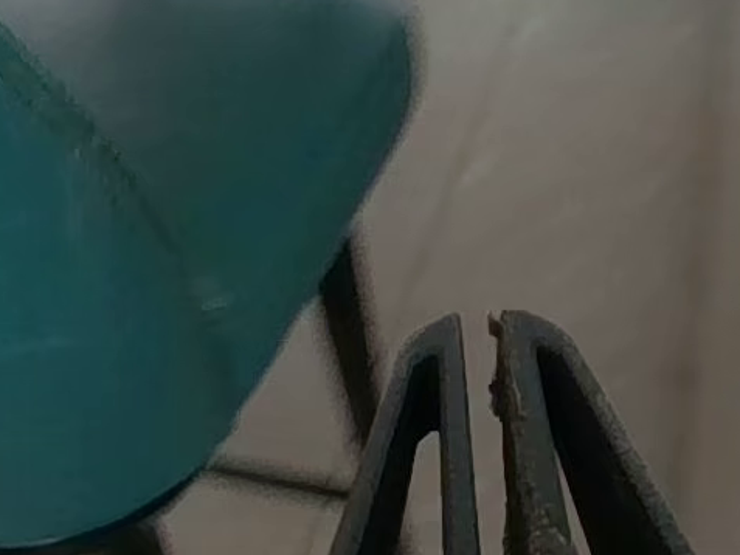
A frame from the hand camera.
Of pixel (325, 467) and pixel (563, 39), which sits deeper in the scene? Reply in plain English.
Pixel (563, 39) is more distant.
farther from camera: pixel (598, 278) or pixel (273, 81)? Reply in plain English.
Pixel (598, 278) is the farther one.
Find the real distance, not the image one, between pixel (598, 278) and pixel (532, 169). Reply in plain English.
Roughly 0.24 m.
Tell me the distance from the viewpoint to pixel (470, 34). Reply in plain English.
That's 1.73 m.
How far off is pixel (639, 301) from whoever took this picture? Reply in plain English.
1.24 m.
